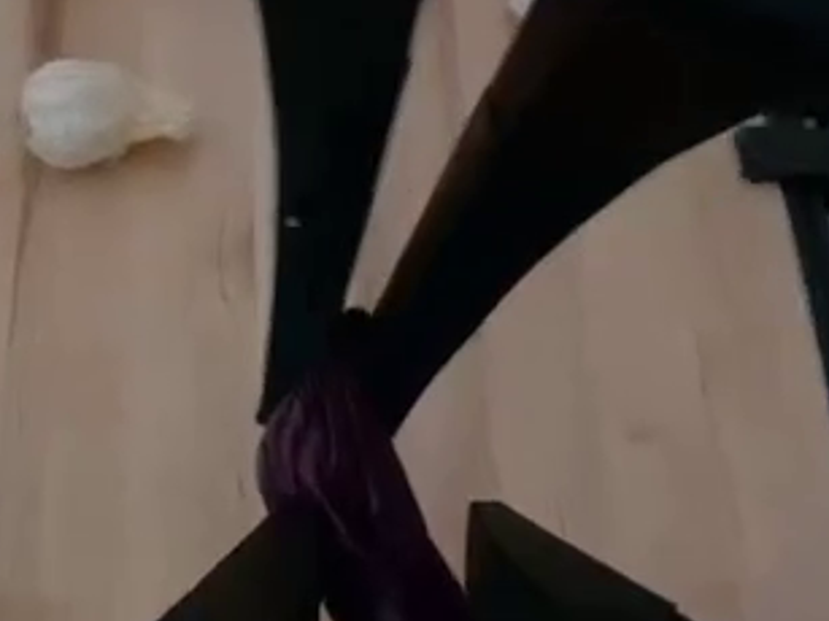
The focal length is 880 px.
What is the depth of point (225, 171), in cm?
34.7
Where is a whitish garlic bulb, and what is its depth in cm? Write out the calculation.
Location: (93, 109)
Opposite edges: (22, 114), (190, 114)
Size in the image = 190 − 22 = 168 px
Actual size ≈ 6.4 cm
Depth = focal length × actual size ÷ size in the image = 880 × 6.4 ÷ 168 = 33.5 cm
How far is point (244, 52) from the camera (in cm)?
36.4
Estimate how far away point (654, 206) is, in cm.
36.9
